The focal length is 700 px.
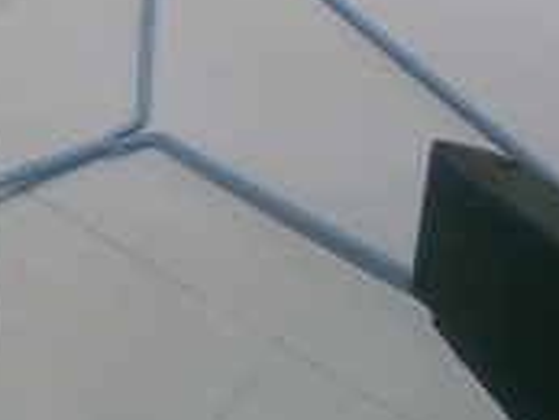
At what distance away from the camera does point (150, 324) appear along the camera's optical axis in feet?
0.67

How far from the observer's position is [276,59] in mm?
284

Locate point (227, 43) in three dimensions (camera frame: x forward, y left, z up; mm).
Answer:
(291, 22, 70)

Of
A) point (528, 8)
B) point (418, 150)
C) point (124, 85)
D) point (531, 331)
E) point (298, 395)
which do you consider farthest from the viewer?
point (528, 8)

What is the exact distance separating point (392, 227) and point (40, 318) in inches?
4.36

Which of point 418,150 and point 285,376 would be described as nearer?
point 285,376

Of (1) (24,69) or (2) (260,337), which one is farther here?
(1) (24,69)

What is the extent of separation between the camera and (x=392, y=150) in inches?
9.78

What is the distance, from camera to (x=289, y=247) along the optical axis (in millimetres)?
223

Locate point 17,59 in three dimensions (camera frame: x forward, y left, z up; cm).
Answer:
(29.1, 11.4, 6.6)

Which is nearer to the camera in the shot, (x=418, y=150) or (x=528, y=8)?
(x=418, y=150)

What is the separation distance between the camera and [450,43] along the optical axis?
28.4cm

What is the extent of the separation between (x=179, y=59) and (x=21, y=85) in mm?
68

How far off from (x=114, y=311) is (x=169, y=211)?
4.1cm

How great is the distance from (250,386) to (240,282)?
3.3 centimetres

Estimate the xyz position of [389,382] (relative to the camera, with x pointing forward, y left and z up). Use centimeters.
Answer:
(19.4, -2.7, -4.4)

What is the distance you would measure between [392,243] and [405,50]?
96 millimetres

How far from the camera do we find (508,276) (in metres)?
0.09

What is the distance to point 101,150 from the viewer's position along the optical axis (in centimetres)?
25.0

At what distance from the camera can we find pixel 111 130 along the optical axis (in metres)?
0.26

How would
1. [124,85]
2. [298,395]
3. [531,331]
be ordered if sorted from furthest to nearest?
1. [124,85]
2. [298,395]
3. [531,331]

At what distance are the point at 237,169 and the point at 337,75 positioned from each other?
0.06 m

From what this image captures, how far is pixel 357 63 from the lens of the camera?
279mm
